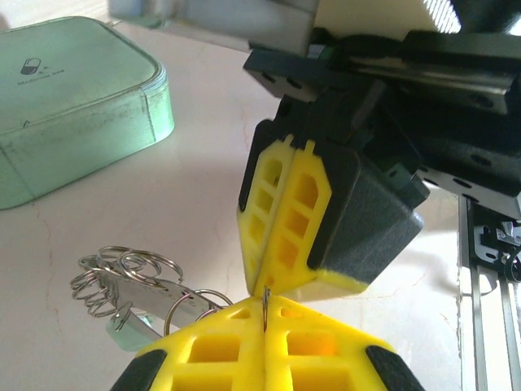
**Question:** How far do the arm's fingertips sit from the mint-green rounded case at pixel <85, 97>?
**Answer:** ~35.6 centimeters

